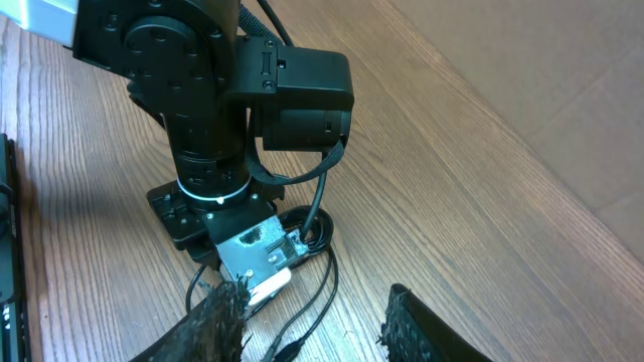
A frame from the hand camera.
Prompt: How far does point column 410, row 153 lie from the point of view of this shot? Answer in m.
Response: 0.528 m

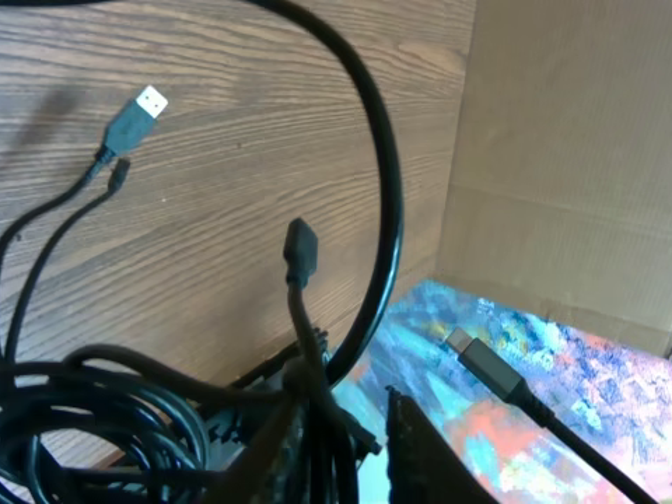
Prompt: How far does point column 601, row 434 lie from the point of view of this shot? Answer in m.
Response: 0.856 m

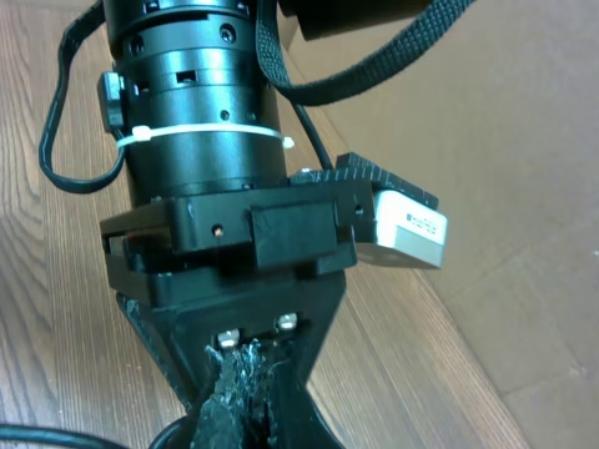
Prompt: How far does point column 272, row 195 lie from the point of view of this shot? Answer in m.
Response: 0.102 m

